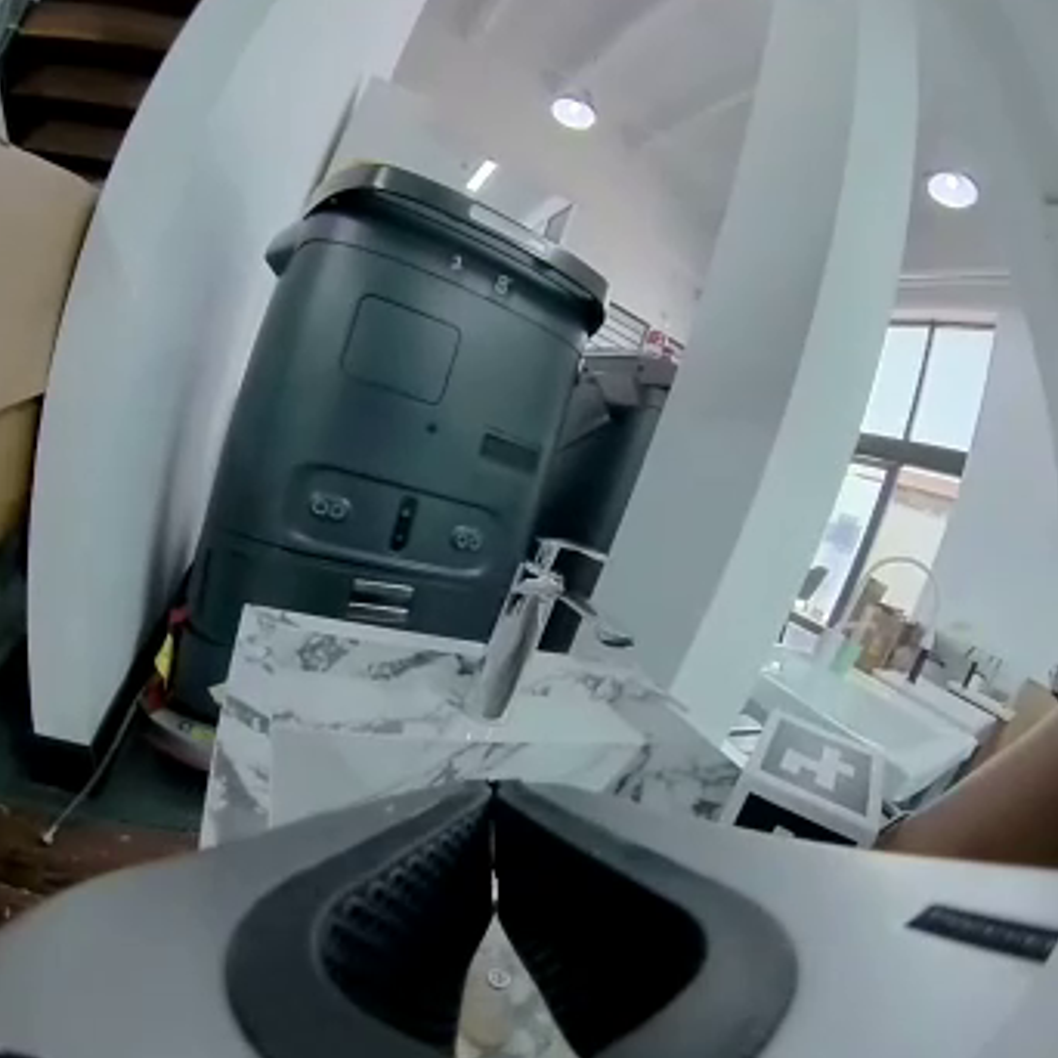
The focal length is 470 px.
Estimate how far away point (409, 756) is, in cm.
35.4
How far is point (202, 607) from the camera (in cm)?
67.8
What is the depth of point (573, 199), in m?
3.89
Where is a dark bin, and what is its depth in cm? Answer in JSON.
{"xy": [400, 422], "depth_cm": 66.8}
